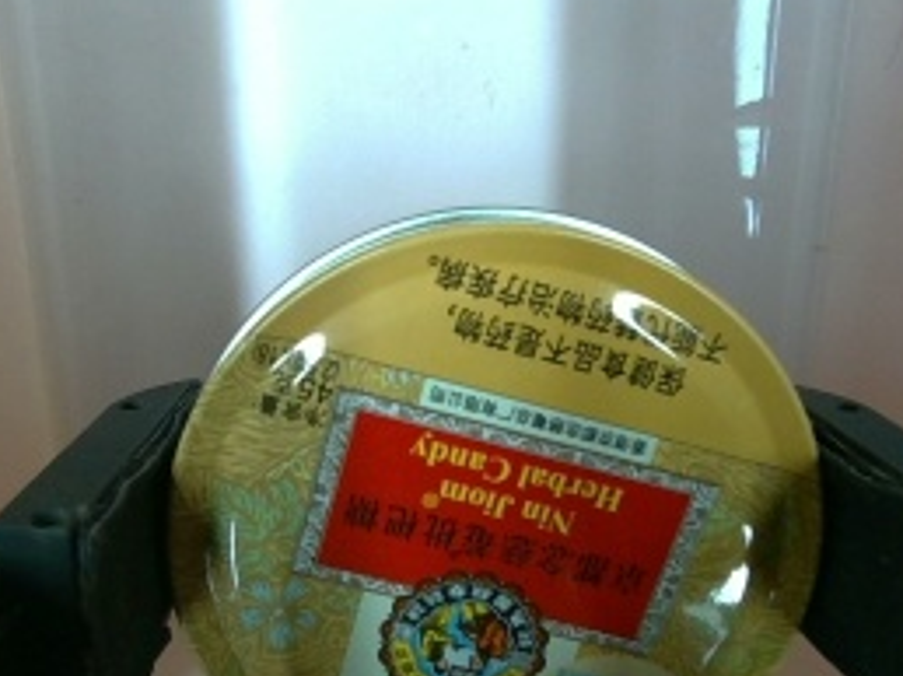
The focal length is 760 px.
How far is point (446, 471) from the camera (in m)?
0.067
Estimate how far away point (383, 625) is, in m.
0.071
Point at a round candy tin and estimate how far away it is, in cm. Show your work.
Position in the image: (498, 527)
Opposite edges: (173, 504), (817, 504)
Size in pixels = 817 - 173 = 644 px
Physical size ~ 5.9 cm
Depth = focal length * physical size / size in pixels = 760 * 5.9 / 644 = 7.0 cm
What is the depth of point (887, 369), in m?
0.145
